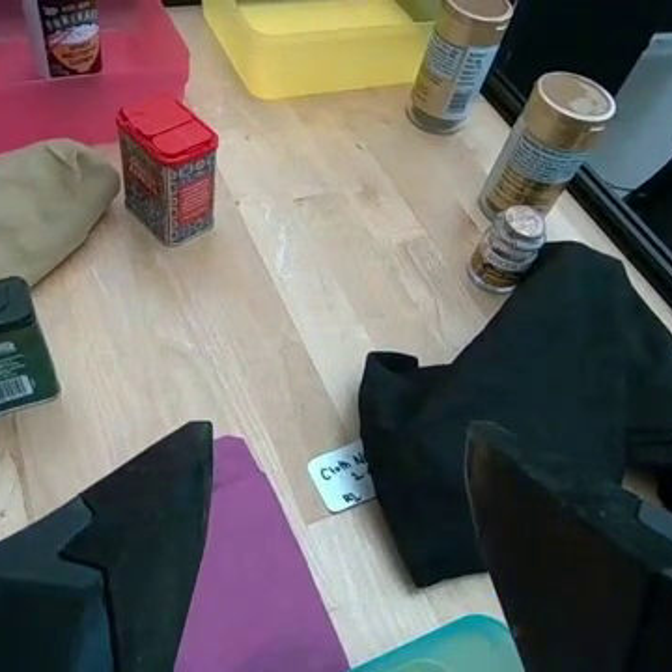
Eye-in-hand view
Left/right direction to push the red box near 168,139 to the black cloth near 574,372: right.
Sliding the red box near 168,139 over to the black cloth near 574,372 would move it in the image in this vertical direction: down.
